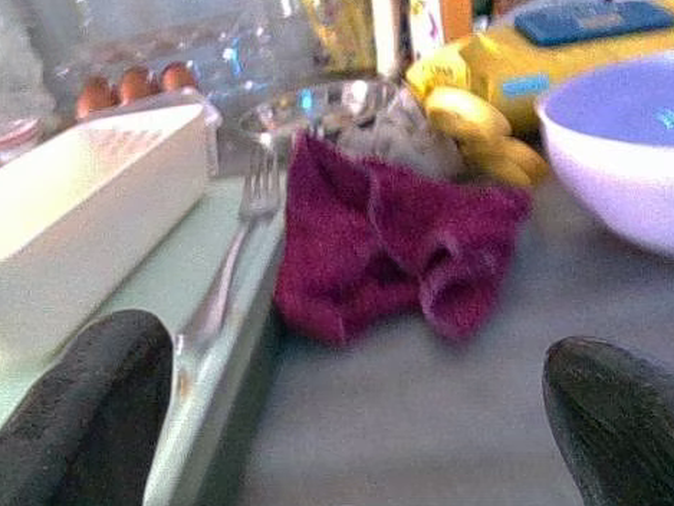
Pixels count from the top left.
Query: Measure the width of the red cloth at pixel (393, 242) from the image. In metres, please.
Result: I'd estimate 0.10 m.
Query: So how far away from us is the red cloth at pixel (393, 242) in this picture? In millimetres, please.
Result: Close to 265 mm.
